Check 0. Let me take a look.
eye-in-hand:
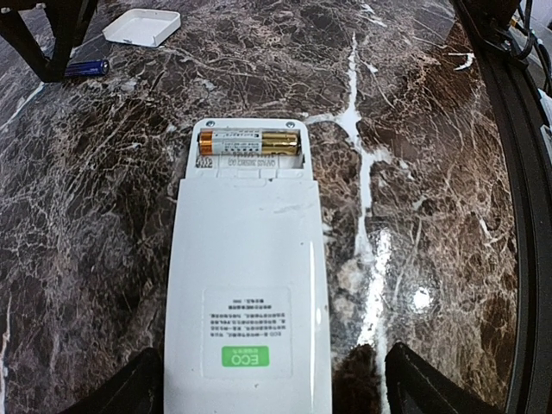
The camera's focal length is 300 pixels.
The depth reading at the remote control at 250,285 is 9 centimeters.
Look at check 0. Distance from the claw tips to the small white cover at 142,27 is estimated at 23 centimeters.
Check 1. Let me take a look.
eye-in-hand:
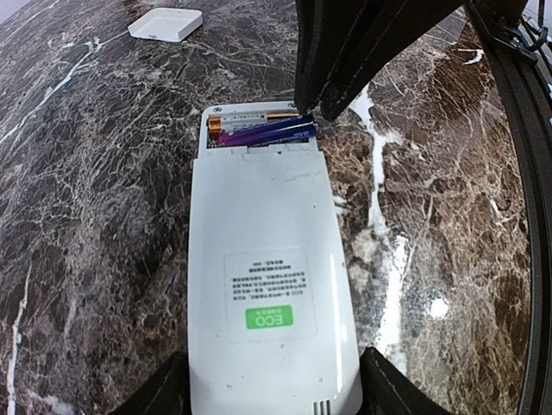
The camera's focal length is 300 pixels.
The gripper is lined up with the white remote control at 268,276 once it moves 0 centimeters to the left and 3 centimeters up.
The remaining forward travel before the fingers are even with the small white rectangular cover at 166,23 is 17 centimeters.
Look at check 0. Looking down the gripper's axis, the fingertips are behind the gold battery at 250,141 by 6 centimeters.
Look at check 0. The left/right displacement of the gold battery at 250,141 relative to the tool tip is 1 centimeter to the left.
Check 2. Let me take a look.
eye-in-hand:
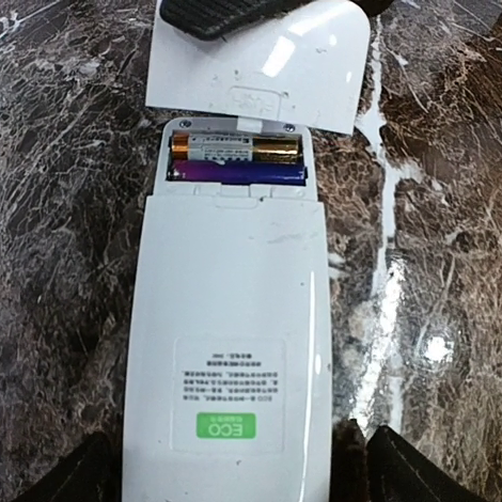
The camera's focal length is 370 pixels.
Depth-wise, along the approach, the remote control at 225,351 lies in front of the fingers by 1 centimeter.
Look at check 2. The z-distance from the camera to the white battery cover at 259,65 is 8 centimeters.
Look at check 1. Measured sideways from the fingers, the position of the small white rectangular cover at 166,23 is 8 centimeters to the left.
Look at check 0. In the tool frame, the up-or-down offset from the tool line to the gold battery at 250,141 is 6 centimeters up.
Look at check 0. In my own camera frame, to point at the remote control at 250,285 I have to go up.
